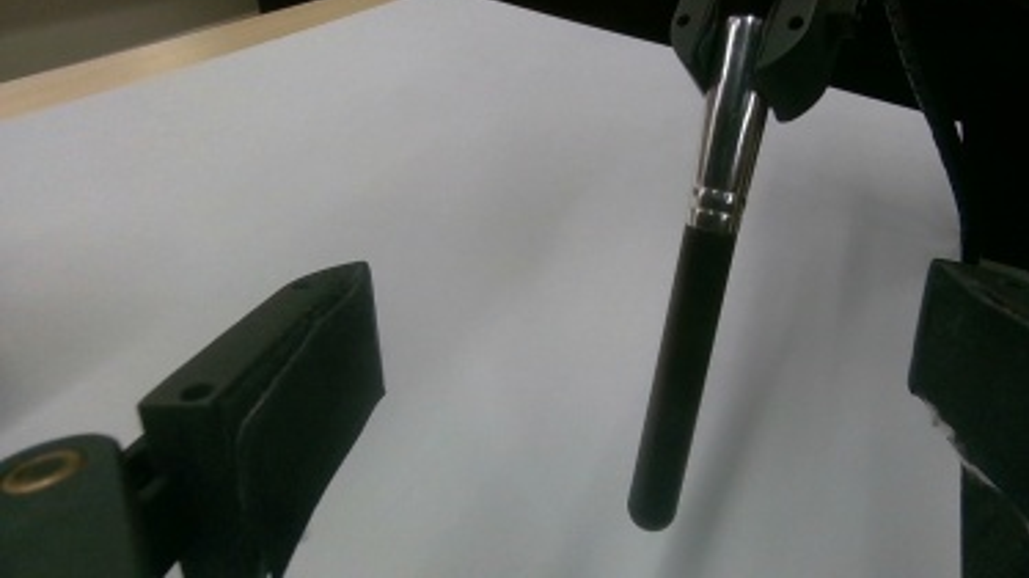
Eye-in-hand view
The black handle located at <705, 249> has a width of 10 millimeters.
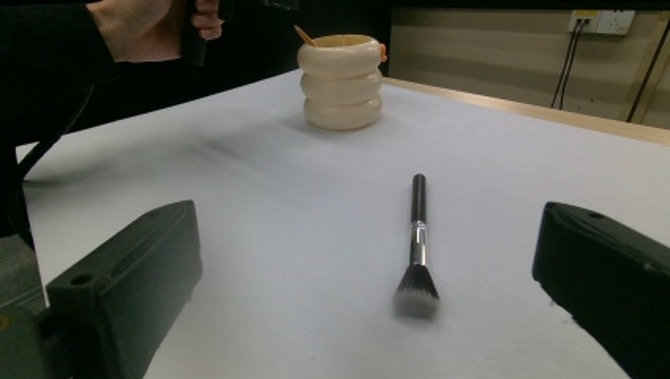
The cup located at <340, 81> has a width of 98 millimeters.
